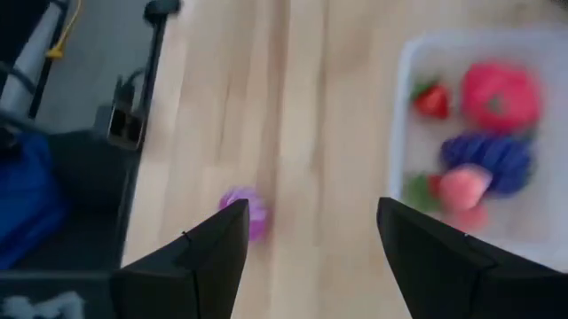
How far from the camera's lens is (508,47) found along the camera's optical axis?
268mm

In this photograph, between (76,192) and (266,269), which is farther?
(76,192)

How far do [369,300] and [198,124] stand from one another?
26.5cm

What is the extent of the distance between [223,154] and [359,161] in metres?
0.152

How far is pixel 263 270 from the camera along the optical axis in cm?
28.5

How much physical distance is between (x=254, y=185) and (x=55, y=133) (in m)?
0.784

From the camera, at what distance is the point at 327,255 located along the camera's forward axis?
0.271m

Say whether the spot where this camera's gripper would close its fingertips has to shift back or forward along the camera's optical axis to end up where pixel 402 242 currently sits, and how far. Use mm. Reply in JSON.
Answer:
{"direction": "back", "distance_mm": 24}

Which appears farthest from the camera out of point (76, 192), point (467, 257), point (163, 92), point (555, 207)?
point (76, 192)

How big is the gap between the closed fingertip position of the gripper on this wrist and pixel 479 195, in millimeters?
174

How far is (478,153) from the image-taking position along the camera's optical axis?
22.2 centimetres

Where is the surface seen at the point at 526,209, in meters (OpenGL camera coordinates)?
(0.200, -0.040, -0.234)

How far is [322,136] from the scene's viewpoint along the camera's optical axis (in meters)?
0.300

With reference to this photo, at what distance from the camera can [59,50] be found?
178.6 centimetres

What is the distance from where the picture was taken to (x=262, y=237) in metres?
0.293

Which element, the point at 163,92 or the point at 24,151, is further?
the point at 24,151

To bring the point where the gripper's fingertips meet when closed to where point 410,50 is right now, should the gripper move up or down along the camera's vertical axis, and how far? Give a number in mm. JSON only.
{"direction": "up", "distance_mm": 117}

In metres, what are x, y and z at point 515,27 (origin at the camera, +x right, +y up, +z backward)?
(0.220, 0.128, -0.270)

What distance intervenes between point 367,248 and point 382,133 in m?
0.112

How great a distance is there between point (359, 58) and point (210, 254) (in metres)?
0.294

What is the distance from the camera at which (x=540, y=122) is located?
0.246 m

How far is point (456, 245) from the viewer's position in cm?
6.7

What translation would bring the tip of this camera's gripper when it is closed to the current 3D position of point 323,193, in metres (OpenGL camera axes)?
(0.028, -0.014, -0.176)

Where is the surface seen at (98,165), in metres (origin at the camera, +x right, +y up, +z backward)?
(-0.470, -0.011, -0.718)

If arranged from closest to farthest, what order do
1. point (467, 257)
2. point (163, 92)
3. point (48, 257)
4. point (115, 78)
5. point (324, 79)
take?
point (467, 257) → point (324, 79) → point (163, 92) → point (48, 257) → point (115, 78)

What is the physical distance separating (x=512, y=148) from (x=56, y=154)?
89.8cm
